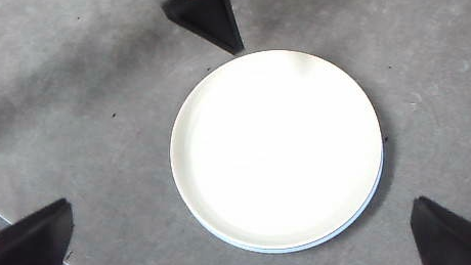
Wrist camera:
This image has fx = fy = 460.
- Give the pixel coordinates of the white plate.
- (274,145)
